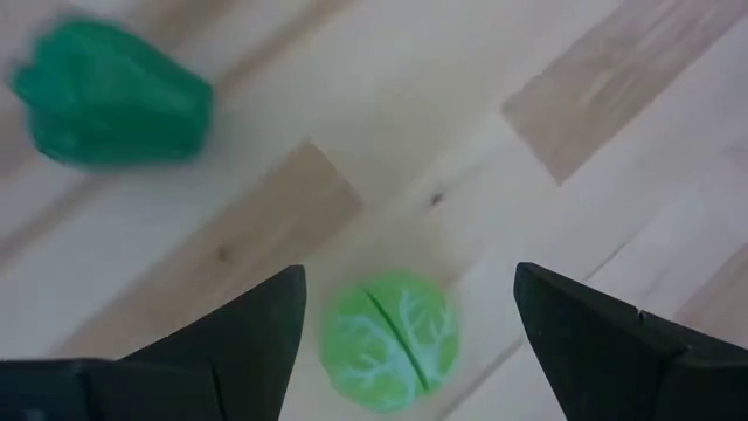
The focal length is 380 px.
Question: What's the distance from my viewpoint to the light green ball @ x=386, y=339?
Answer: 12.2 cm

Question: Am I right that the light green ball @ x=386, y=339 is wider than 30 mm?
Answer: Yes

